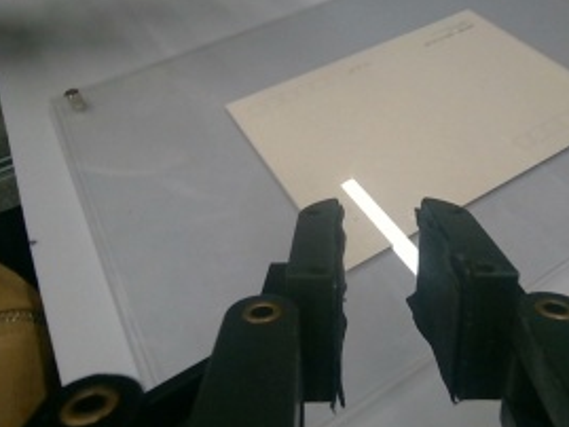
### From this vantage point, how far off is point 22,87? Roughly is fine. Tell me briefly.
The range from the camera to point 22,87 is 31 centimetres.

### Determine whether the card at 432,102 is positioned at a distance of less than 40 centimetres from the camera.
Yes

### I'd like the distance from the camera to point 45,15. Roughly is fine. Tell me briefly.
Point 45,15 has a depth from the camera of 37 centimetres.

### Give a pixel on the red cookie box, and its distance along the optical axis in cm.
I can't see the red cookie box here.

